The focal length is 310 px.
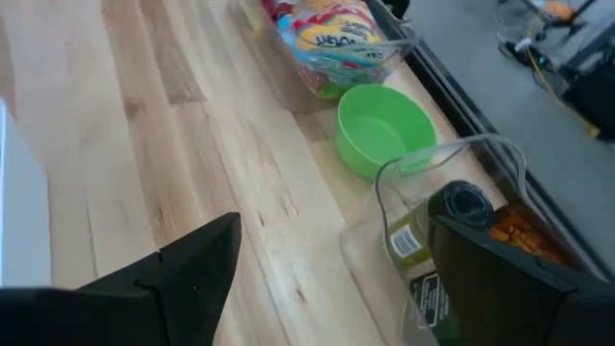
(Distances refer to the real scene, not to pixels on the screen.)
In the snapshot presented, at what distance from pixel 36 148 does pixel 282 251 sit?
0.24 metres

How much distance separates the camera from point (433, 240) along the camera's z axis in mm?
100

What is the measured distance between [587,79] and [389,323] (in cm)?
284.9

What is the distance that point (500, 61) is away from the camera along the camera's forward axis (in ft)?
7.83

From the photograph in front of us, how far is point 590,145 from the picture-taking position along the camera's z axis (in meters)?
2.12

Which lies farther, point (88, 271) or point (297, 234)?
point (297, 234)

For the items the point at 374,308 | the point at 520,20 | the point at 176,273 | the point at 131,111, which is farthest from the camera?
the point at 520,20

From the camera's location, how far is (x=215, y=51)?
0.40 m

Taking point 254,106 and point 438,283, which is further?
point 254,106

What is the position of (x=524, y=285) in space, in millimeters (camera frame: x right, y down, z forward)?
(45, 23, 65)

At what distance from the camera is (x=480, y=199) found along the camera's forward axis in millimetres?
239

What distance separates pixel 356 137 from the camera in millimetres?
383

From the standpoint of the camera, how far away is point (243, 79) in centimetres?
38.8

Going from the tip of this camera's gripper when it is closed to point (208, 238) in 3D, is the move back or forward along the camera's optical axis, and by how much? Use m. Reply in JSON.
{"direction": "back", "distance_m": 0.027}

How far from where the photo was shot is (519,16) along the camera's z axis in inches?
112.19

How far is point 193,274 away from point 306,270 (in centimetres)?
22.8

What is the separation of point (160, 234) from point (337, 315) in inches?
6.74

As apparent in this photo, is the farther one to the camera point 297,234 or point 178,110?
point 178,110

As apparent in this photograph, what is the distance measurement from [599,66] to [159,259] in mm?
3028

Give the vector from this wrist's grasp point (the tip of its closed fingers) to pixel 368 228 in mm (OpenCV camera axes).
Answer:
(53, 39, 218)

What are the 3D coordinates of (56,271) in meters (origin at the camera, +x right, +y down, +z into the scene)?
(-0.193, 0.075, 0.237)

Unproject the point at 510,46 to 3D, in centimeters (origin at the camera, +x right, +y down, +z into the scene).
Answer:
(164.8, -103.1, 250.9)

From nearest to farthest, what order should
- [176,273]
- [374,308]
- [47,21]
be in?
[176,273] → [374,308] → [47,21]

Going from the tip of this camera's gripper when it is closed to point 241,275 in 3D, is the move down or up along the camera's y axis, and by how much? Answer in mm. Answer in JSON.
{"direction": "down", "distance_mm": 70}

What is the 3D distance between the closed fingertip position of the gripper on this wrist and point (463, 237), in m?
0.04

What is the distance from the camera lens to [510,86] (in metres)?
2.25

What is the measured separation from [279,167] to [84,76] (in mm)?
231
